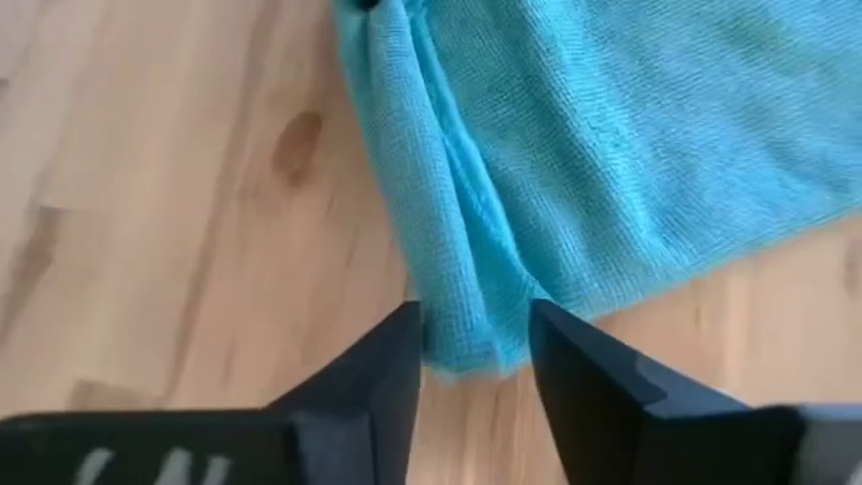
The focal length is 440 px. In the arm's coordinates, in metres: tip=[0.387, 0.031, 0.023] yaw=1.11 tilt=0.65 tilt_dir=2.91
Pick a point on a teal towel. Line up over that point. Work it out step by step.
Teal towel: pixel (614, 139)
Where the gripper would land: (475, 319)
Offset right in the picture ≈ 0.042 m
Offset up in the picture ≈ 0.054 m
Picture right, in the arm's axes = (cos(yaw), sin(yaw)) = (cos(1.11), sin(1.11)) = (0.445, 0.896)
Picture up, in the arm's axes = (-sin(yaw), cos(yaw)) = (-0.896, 0.445)
Move = offset right * picture right + offset up * picture up = 0.042 * (0.445, 0.896) + 0.054 * (-0.896, 0.445) = (-0.030, 0.062) m
Goal = tip + move = (0.387, 0.031) + (-0.030, 0.062) = (0.357, 0.093) m
Length of the move = sqrt((-0.030)^2 + 0.062^2) = 0.069 m
Already lined up (within 0.02 m)? 0.069 >= 0.02, so no
